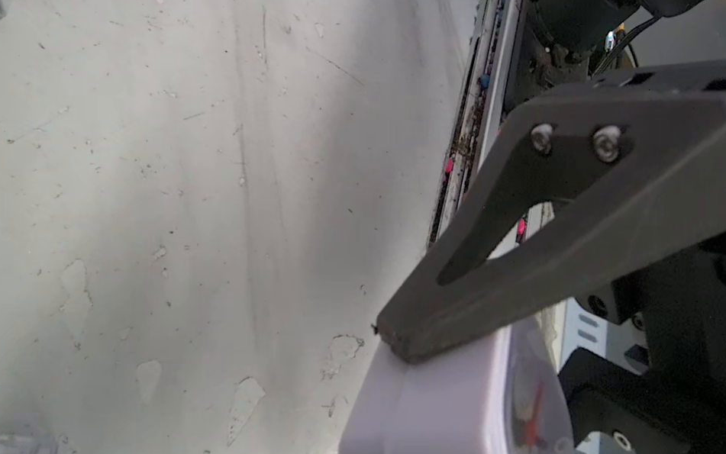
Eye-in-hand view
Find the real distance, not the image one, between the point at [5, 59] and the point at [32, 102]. approx. 2.3 cm
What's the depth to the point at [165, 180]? approx. 27.9 cm
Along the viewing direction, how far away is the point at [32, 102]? approx. 26.5 cm
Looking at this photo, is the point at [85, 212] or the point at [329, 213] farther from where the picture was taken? the point at [329, 213]
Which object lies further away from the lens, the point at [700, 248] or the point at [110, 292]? the point at [110, 292]
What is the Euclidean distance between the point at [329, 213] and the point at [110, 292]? approx. 12.2 cm
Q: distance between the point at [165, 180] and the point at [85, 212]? approx. 4.0 cm
